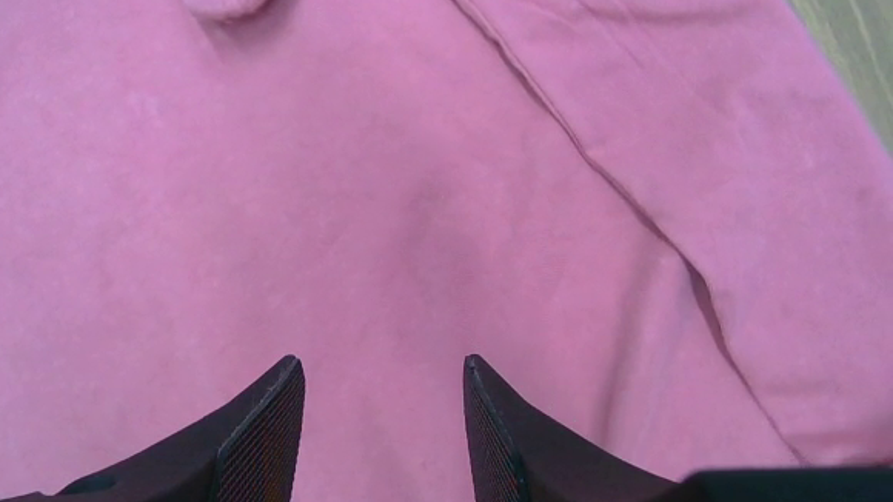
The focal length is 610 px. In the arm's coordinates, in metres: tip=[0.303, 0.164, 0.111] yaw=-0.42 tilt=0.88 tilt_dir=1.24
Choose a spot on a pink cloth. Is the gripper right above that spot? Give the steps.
Pink cloth: pixel (385, 148)
Going straight down, the gripper lands at: (413, 338)
Gap right in the picture ~ -0.010 m
Gap up in the picture ~ 0.077 m
Picture right, in the arm's axes = (cos(yaw), sin(yaw)) = (cos(-0.42), sin(-0.42)) = (0.913, -0.408)
Picture up, in the arm's axes = (-sin(yaw), cos(yaw)) = (0.408, 0.913)
Move = gap right * picture right + gap up * picture up = -0.010 * (0.913, -0.408) + 0.077 * (0.408, 0.913) = (0.022, 0.074) m
New position = tip + move = (0.303, 0.164) + (0.022, 0.074) = (0.325, 0.238) m
Length of the move = sqrt(0.022**2 + 0.074**2) = 0.077 m
Lined up (within 0.02 m)? 0.077 >= 0.02, so no
